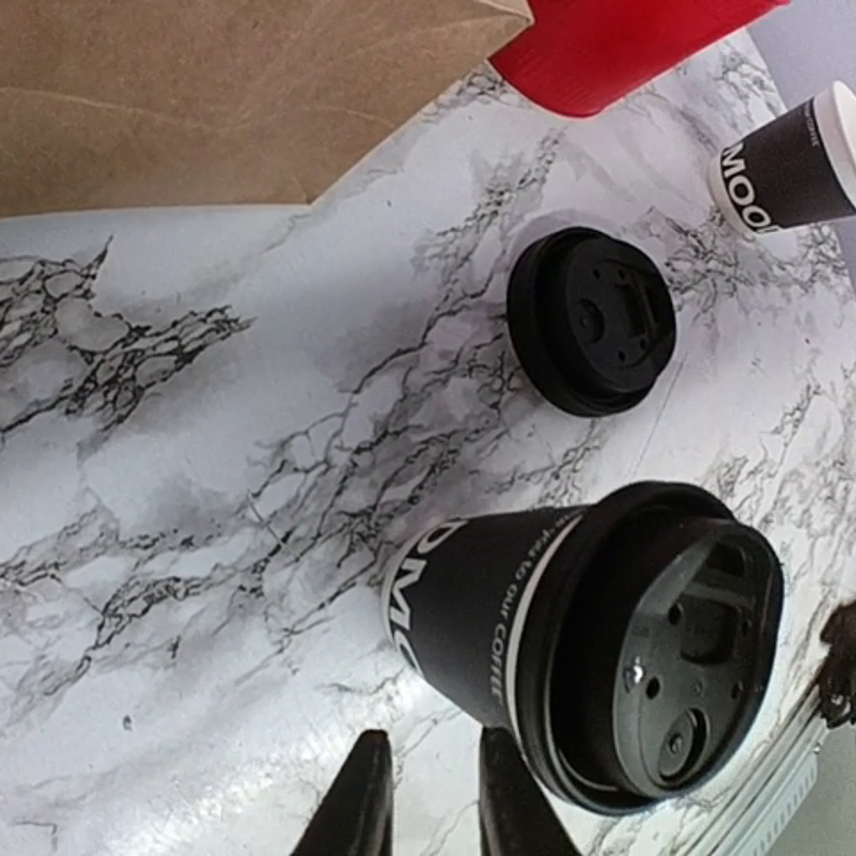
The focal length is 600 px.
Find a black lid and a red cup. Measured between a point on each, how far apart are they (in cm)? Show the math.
Black lid: pixel (591, 320), depth ≈ 25.4 cm
Red cup: pixel (587, 52), depth ≈ 23.8 cm
Gap across the image ≈ 13.0 cm
Depth gap = 25.4 - 23.8 = 1.6 cm
Total distance = √(gap across the image² + depth gap²) = √(13.0² + 1.6²) = 13.1 cm
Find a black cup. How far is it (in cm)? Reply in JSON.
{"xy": [607, 632], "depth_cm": 11.7}
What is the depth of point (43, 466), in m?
0.164
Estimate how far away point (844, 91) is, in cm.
27.2
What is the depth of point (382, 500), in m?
0.223
